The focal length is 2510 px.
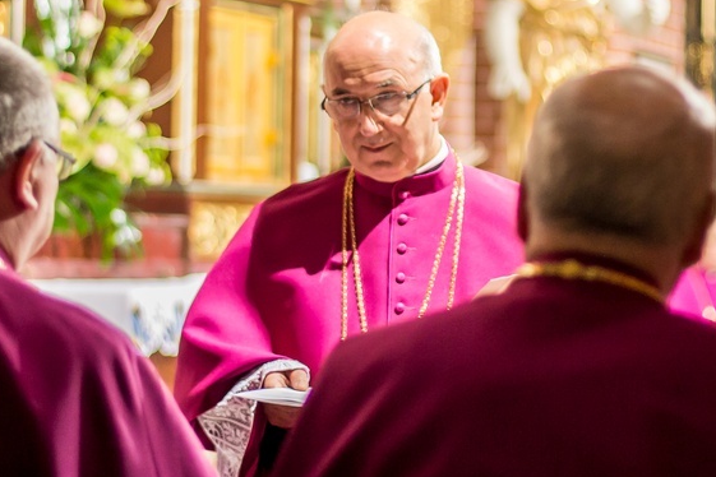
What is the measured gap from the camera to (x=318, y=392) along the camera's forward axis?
138 inches

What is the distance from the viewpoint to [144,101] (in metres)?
9.47

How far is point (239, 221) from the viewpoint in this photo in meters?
10.5

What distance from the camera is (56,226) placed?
29.6 feet

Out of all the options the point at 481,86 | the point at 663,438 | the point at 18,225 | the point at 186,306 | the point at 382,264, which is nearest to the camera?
the point at 663,438

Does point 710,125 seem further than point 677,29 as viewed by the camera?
No

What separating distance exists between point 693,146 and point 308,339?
261 cm

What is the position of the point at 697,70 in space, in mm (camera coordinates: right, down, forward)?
(2815, -1392, 20844)

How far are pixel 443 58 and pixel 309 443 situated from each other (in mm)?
12285

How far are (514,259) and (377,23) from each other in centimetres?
67

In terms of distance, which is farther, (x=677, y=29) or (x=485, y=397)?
(x=677, y=29)

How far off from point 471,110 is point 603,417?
44.7ft

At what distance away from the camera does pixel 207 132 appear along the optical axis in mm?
10281

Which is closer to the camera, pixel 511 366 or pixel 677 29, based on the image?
pixel 511 366

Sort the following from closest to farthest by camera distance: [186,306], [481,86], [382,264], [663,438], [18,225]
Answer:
[663,438] → [18,225] → [382,264] → [186,306] → [481,86]

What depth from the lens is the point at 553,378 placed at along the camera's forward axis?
10.3 feet

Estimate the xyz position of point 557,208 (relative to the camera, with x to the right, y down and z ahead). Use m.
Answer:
(0.25, -0.04, 3.22)

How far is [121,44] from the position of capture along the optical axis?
9.65 m

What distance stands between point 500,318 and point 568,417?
21 centimetres

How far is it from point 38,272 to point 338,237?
338cm

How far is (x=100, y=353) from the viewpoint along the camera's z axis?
365 cm

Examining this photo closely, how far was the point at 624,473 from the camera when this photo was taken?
10.00 ft

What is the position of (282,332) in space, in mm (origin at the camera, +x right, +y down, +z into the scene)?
(-173, 216, 5775)
